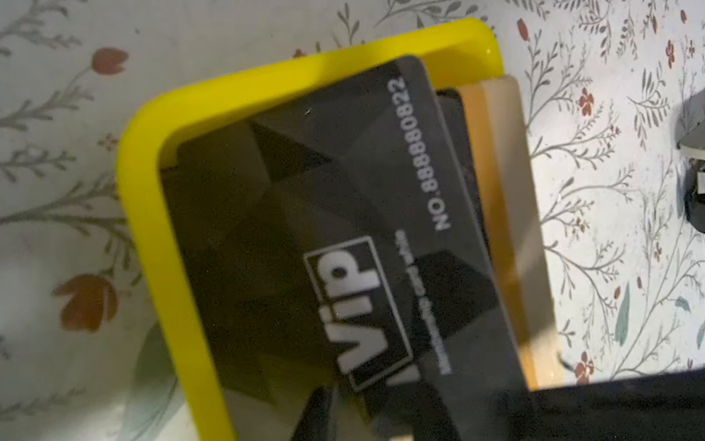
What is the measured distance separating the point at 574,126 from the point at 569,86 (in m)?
0.019

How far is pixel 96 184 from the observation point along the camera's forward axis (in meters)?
0.101

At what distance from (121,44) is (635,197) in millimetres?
279

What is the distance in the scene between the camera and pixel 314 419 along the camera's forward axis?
0.089 m

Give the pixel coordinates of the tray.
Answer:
[144,218]

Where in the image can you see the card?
(352, 187)

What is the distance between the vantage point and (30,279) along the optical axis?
97mm

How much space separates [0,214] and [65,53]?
0.102 feet

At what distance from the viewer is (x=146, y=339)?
0.112 metres

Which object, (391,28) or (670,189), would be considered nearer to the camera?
(391,28)

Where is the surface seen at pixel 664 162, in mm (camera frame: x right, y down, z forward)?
(205, -36, 304)

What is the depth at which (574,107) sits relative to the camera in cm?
22.4

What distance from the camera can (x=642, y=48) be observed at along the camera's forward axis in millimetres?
272

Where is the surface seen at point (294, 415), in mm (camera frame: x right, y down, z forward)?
(-10, 32, 93)

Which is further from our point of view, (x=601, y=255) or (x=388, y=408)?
(x=601, y=255)

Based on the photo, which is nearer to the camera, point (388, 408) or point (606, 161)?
point (388, 408)

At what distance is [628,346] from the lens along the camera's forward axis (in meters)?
0.280

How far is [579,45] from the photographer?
0.224 m
